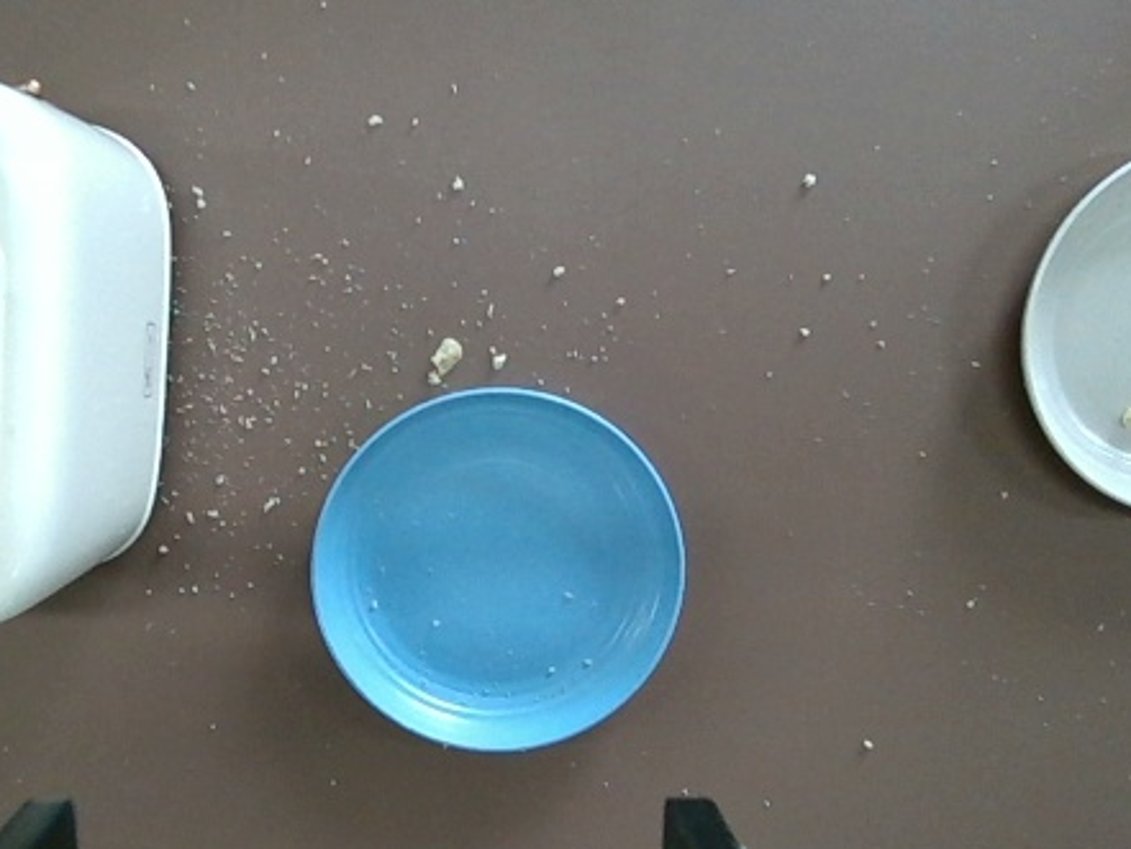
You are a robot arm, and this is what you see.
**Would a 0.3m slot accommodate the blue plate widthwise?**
yes

